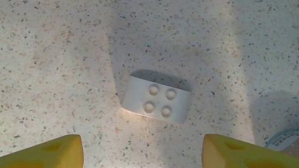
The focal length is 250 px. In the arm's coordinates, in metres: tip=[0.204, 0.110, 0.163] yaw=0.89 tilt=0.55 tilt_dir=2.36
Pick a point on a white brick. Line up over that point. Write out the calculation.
White brick: at (156, 97)
Where the gripper would land: (132, 106)
Error right in the picture ~ 0.022 m
Error up in the picture ~ 0.008 m
Picture right, in the arm's axes = (cos(yaw), sin(yaw)) = (cos(0.89), sin(0.89)) = (0.629, 0.777)
Picture up, in the arm's axes = (-sin(yaw), cos(yaw)) = (-0.777, 0.629)
Move = error right * picture right + error up * picture up = 0.022 * (0.629, 0.777) + 0.008 * (-0.777, 0.629) = (0.008, 0.022) m
Goal = tip + move = (0.204, 0.110) + (0.008, 0.022) = (0.212, 0.132) m
Distance to move = sqrt(0.008**2 + 0.022**2) = 0.023 m
Lined up before moving (within 0.02 m)? 0.023 >= 0.02, so no
